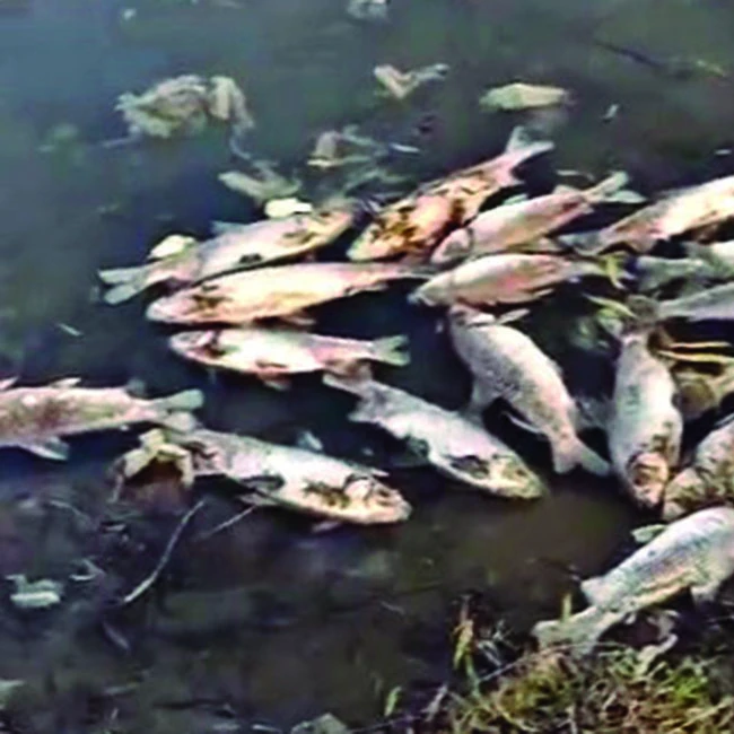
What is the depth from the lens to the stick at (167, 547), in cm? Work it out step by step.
Edge pixels: (205, 498), (124, 606)
Actual span parallel to the image plane: about 27.2 cm
Span in the image = sqrt((205 - 124)^2 + (606 - 498)^2) = 135 px
Focal length: about 1880 px
Depth = focal length * actual span / span in the image = 1880 * 27.2 / 135 = 378.8 cm
